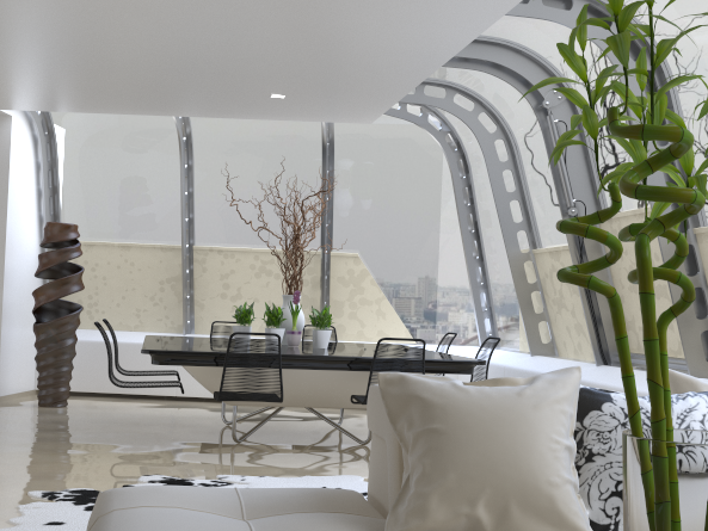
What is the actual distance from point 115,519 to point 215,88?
641 centimetres

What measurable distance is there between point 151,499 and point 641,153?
210 centimetres

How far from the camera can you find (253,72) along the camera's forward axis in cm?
828

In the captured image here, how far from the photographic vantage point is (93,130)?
1169cm

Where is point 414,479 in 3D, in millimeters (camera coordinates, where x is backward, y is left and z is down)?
(-2895, -168, 588)

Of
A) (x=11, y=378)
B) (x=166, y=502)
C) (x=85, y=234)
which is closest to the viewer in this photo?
(x=166, y=502)

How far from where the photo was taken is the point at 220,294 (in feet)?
39.5

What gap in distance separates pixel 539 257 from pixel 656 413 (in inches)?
335

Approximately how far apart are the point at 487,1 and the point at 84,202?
701cm

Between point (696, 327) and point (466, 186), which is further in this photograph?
point (466, 186)

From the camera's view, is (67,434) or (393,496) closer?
(393,496)

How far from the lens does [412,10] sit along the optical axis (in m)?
6.36

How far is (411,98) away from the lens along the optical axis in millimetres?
9849

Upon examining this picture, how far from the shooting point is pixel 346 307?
1196 cm

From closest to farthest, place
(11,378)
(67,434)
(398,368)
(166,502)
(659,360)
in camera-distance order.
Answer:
(659,360)
(166,502)
(398,368)
(67,434)
(11,378)

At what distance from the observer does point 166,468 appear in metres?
6.97

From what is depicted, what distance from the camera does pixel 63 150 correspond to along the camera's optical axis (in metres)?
11.8

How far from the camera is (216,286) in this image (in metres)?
12.0

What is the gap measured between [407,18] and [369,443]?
12.0 feet

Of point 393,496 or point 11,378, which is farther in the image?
point 11,378

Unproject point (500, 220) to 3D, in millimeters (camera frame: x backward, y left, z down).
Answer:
(-9973, -1389, -428)

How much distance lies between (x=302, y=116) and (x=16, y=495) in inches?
205

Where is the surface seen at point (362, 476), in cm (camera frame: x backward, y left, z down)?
(-693, -6, 139)
